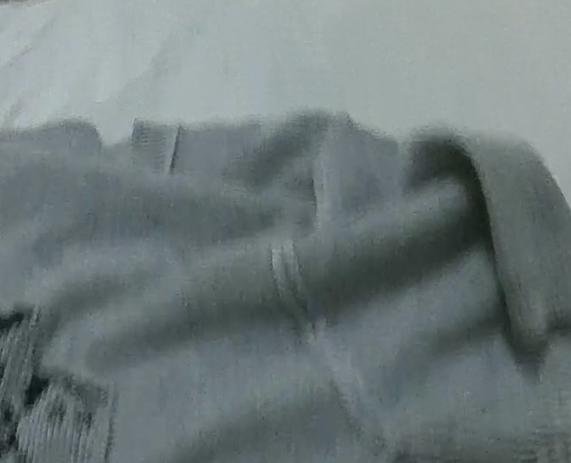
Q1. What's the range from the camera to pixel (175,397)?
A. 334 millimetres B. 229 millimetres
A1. B

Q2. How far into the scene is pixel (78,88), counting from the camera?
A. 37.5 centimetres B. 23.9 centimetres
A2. A

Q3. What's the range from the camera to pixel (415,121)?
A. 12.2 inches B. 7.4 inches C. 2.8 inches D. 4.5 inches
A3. A

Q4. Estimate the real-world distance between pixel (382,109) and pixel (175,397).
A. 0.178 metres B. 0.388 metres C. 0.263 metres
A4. A

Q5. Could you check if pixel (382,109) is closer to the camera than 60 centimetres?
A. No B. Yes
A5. B

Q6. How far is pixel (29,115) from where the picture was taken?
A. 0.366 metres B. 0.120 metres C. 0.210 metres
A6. A

